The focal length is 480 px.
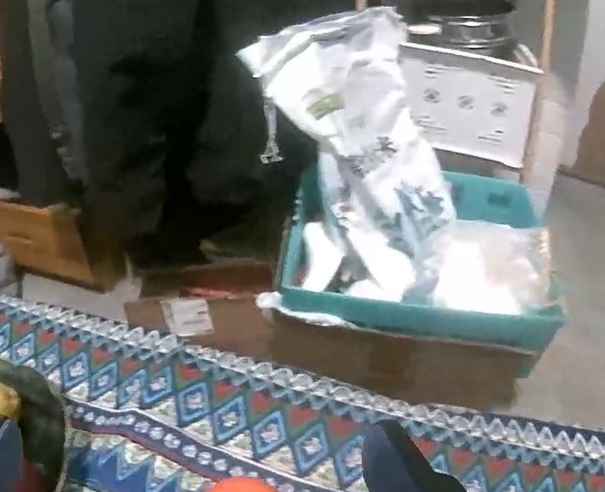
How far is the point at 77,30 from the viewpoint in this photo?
0.51 m

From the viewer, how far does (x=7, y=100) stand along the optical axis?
631 mm

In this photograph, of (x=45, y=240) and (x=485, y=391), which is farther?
(x=45, y=240)

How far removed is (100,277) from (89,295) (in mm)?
69

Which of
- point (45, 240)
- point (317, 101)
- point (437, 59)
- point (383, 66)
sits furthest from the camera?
point (45, 240)

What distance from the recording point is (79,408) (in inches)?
15.51

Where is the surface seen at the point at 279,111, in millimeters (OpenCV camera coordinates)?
(-22, -155, 544)

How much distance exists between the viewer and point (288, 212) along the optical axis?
69.7cm

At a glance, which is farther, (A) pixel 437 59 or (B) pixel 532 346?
(A) pixel 437 59

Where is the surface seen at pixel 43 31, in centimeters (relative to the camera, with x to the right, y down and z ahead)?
(-32.8, -30.2, 53.4)

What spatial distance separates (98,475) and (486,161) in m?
0.69

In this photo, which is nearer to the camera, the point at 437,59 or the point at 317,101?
the point at 317,101

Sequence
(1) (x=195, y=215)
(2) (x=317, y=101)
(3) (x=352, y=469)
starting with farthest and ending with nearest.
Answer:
(1) (x=195, y=215)
(2) (x=317, y=101)
(3) (x=352, y=469)

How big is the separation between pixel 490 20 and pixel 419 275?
46.7cm

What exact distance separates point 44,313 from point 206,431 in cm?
23.7

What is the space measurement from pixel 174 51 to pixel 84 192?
0.987 feet

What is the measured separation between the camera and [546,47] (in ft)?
2.02

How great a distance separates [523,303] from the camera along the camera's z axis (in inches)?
21.18

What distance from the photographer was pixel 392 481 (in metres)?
0.10

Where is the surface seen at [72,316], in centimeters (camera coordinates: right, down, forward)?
(-24.2, 7.3, 46.3)

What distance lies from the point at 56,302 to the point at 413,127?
0.85 metres

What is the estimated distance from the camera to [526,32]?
74.6 cm

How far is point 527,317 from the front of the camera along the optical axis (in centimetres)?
51.2
